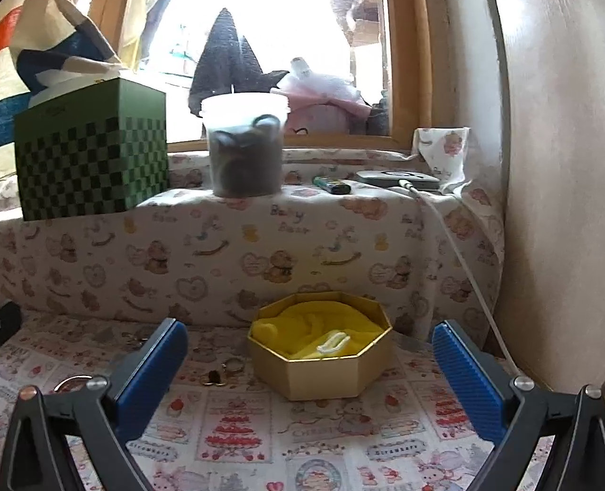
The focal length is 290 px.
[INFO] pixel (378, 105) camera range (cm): 44.9
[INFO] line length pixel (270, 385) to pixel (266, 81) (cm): 50.8
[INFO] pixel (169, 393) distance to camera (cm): 20.4
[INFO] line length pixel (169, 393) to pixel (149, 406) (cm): 16.5
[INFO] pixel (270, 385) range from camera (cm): 21.8
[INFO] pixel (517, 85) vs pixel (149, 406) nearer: pixel (149, 406)
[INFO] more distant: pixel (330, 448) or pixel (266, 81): pixel (266, 81)
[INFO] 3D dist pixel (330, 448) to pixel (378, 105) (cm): 49.0
